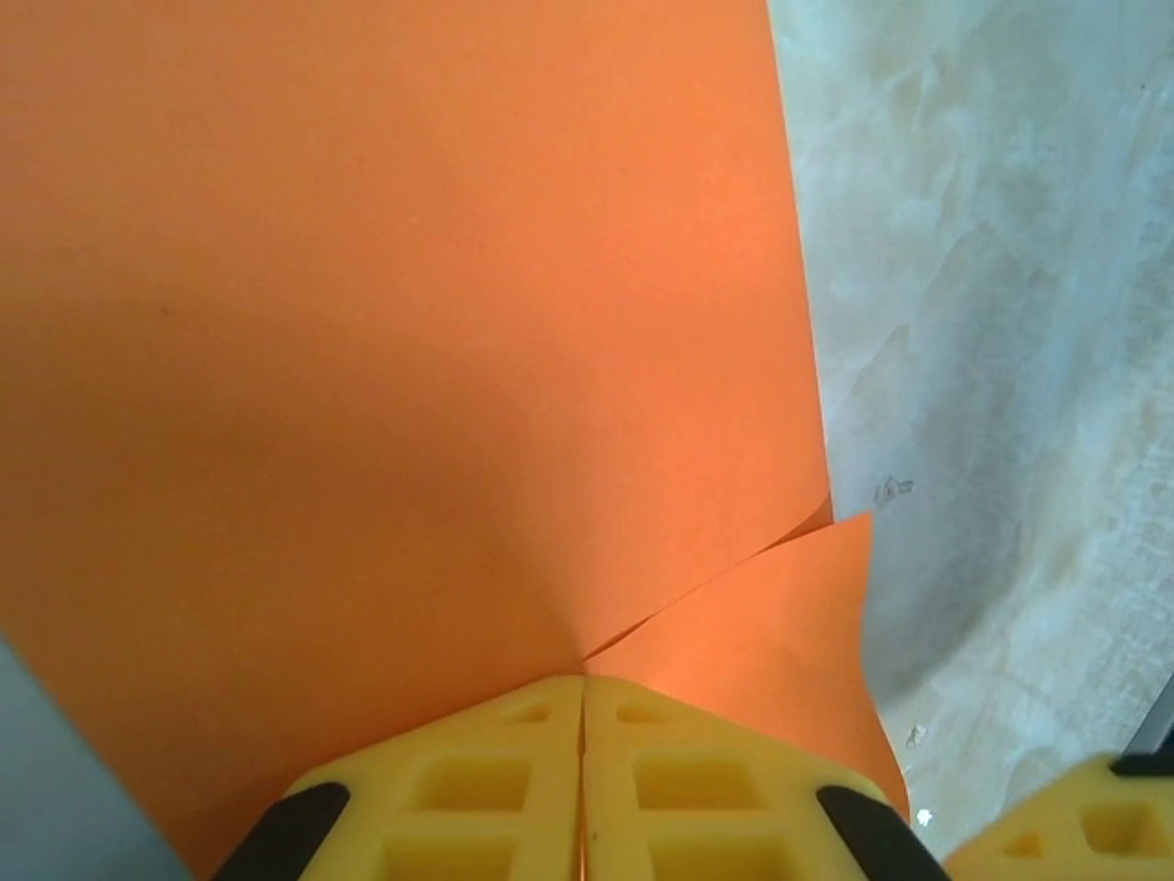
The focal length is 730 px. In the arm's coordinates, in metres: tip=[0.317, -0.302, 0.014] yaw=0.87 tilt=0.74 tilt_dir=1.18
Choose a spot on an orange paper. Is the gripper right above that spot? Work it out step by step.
Orange paper: pixel (409, 368)
Where the gripper would land: (580, 709)
Offset right in the picture ~ -0.022 m
Offset up in the picture ~ 0.047 m
Picture right, in the arm's axes = (cos(yaw), sin(yaw)) = (cos(0.87), sin(0.87)) = (0.645, 0.764)
Picture up, in the arm's axes = (-sin(yaw), cos(yaw)) = (-0.764, 0.645)
Move = offset right * picture right + offset up * picture up = -0.022 * (0.645, 0.764) + 0.047 * (-0.764, 0.645) = (-0.050, 0.014) m
New position = tip + move = (0.317, -0.302) + (-0.050, 0.014) = (0.267, -0.288) m
Distance to move = sqrt((-0.050)**2 + 0.014**2) = 0.052 m
Lined up (within 0.02 m)? 0.052 >= 0.02, so no
